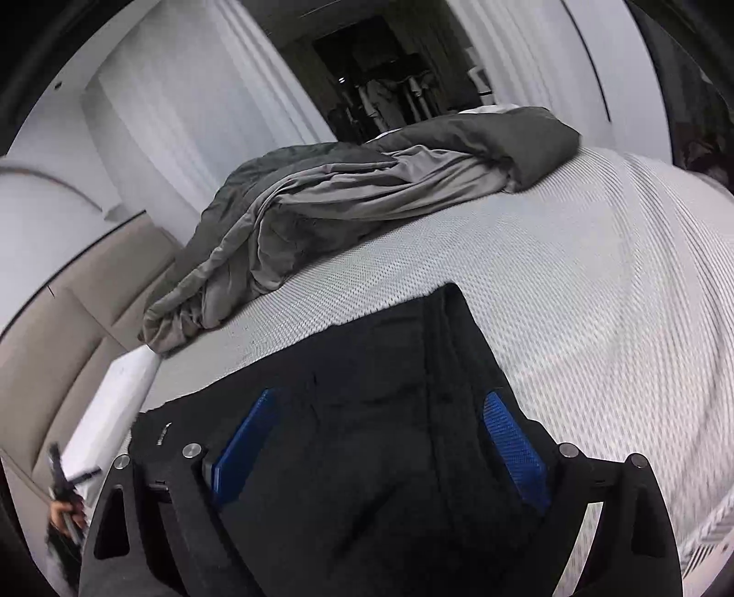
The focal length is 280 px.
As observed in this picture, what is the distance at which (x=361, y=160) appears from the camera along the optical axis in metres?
0.598

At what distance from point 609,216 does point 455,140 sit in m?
0.416

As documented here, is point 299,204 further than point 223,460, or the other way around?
point 299,204

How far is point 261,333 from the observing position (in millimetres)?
597

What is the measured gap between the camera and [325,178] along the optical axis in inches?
22.56

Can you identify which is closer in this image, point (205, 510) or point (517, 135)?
point (205, 510)

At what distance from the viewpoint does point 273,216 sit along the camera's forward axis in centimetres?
62.7

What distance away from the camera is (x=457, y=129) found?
56.8 cm

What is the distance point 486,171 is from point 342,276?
0.426m

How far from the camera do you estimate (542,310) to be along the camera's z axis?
0.278 m

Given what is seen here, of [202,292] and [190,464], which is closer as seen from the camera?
[190,464]

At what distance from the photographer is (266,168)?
2.152 feet

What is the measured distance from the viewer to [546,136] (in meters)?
0.477

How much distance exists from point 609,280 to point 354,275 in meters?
0.474

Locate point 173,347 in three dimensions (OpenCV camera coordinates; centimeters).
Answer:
(-69.7, 12.4, 79.0)

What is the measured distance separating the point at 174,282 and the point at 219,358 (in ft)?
0.926

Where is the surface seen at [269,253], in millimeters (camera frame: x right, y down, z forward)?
(-278, -154, 702)

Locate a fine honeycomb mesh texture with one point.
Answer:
[597,299]
